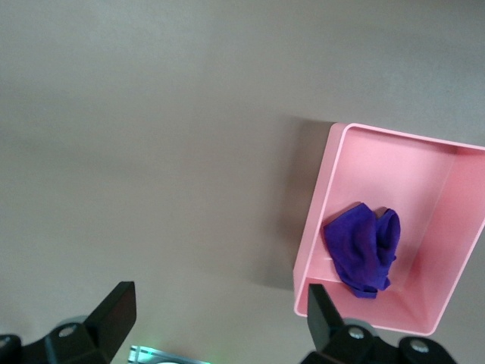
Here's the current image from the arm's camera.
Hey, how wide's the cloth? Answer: 12.0cm
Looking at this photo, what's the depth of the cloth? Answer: 50.3cm
